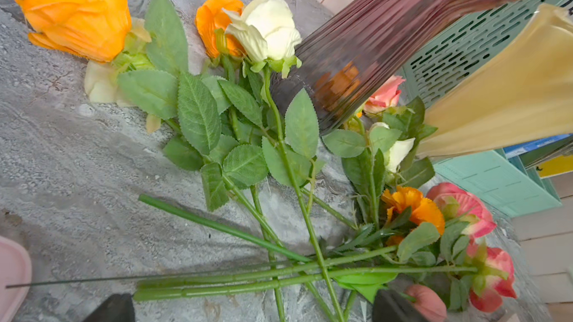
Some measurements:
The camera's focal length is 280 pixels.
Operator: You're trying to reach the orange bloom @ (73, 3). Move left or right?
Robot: left
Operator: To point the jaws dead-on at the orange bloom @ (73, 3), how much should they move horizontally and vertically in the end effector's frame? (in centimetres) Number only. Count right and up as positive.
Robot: -9.8, +8.1
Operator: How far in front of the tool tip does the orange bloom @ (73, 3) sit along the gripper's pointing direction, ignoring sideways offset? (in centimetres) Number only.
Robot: 10.7
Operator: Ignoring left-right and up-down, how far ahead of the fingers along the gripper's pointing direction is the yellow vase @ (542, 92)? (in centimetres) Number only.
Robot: 20.5
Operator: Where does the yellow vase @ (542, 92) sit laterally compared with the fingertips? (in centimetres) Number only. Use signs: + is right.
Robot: +28.5
